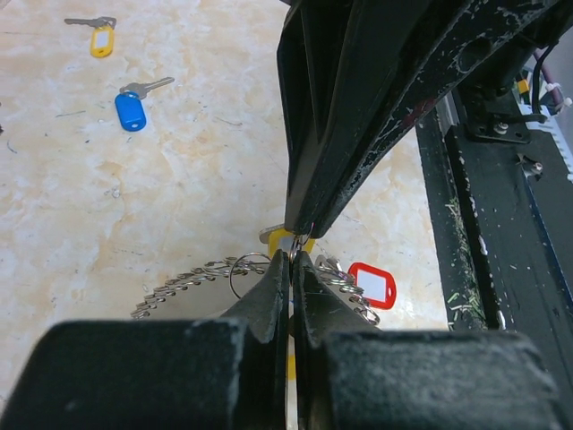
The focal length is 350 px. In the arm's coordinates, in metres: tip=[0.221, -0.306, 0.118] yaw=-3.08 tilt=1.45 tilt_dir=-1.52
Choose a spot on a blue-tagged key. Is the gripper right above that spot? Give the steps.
Blue-tagged key: pixel (128, 105)
Going straight down, the gripper lands at: (293, 260)
Error right in the picture ≈ -0.147 m
Error up in the picture ≈ 0.194 m
Picture right, in the arm's axes = (cos(yaw), sin(yaw)) = (cos(-3.08), sin(-3.08)) = (-0.998, -0.062)
Picture up, in the arm's axes = (-sin(yaw), cos(yaw)) = (0.062, -0.998)
Move = error right × picture right + error up × picture up = -0.147 × (-0.998, -0.062) + 0.194 × (0.062, -0.998) = (0.159, -0.184) m
Target = tip + move = (0.221, -0.306) + (0.159, -0.184) = (0.380, -0.490) m
Distance to move = √(0.159² + (-0.184)²) = 0.243 m
Lined up (within 0.02 m)? 0.243 ≥ 0.02, so no
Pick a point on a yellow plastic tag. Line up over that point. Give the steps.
Yellow plastic tag: pixel (102, 36)
Going straight down, the gripper lands at: (293, 260)
Error right in the picture ≈ -0.203 m
Error up in the picture ≈ 0.300 m
Picture right, in the arm's axes = (cos(yaw), sin(yaw)) = (cos(-3.08), sin(-3.08)) = (-0.998, -0.062)
Picture up, in the arm's axes = (-sin(yaw), cos(yaw)) = (0.062, -0.998)
Move = error right × picture right + error up × picture up = -0.203 × (-0.998, -0.062) + 0.300 × (0.062, -0.998) = (0.221, -0.287) m
Target = tip + move = (0.221, -0.306) + (0.221, -0.287) = (0.442, -0.593) m
Distance to move = √(0.221² + (-0.287)²) = 0.362 m
Lined up to begin with (within 0.02 m)? 0.362 ≥ 0.02, so no
